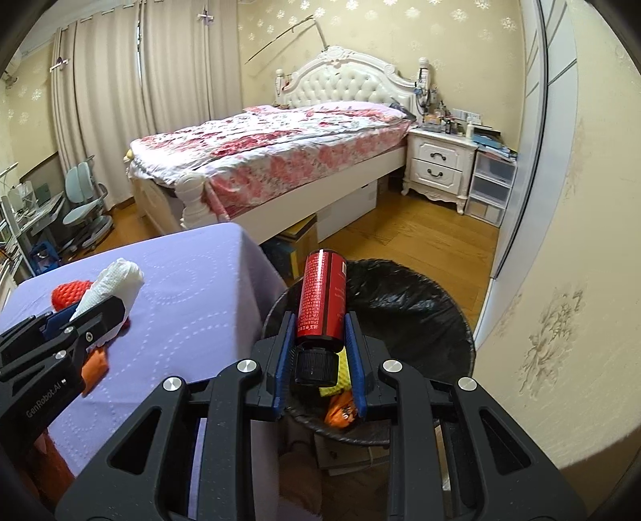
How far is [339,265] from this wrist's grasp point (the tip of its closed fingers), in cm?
3.4

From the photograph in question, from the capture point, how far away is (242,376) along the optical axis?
69 millimetres

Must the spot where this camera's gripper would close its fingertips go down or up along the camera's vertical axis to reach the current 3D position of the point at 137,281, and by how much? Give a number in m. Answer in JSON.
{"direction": "up", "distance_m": 0.021}

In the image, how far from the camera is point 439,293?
330 millimetres

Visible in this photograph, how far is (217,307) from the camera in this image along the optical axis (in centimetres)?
22.8

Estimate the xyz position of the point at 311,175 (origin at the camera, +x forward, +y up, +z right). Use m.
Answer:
(1.079, 0.379, -0.042)

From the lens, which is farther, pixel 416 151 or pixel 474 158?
pixel 416 151

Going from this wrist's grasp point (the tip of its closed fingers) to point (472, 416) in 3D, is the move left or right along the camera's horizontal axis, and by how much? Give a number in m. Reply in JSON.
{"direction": "right", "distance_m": 0.040}

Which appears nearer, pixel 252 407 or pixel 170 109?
pixel 252 407

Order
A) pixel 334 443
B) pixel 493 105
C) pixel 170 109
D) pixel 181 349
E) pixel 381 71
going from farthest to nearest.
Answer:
pixel 170 109
pixel 381 71
pixel 493 105
pixel 334 443
pixel 181 349

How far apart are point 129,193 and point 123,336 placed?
3.030 m

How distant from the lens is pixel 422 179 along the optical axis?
173.4 centimetres

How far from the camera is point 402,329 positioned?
1.175 ft

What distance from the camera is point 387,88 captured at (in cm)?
181.0

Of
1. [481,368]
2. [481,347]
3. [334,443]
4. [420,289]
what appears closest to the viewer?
[420,289]

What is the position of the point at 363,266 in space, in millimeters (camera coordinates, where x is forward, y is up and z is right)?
(384, -12, 66)

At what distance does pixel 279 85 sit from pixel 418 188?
2204 mm

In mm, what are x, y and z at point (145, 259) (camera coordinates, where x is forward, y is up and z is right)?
(304, -1, -265)

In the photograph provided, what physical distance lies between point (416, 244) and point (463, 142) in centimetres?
84.7

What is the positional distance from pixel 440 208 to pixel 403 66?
136.0 cm

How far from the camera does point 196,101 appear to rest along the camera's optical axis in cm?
233.5

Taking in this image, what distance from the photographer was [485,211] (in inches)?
60.72

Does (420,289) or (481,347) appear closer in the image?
(420,289)

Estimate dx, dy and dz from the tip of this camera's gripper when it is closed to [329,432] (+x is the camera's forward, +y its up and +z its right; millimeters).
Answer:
(66, -130, 6)

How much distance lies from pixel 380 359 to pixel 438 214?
6.052ft

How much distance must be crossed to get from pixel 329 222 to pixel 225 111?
2.578 m

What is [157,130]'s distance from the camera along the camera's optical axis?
2139 millimetres
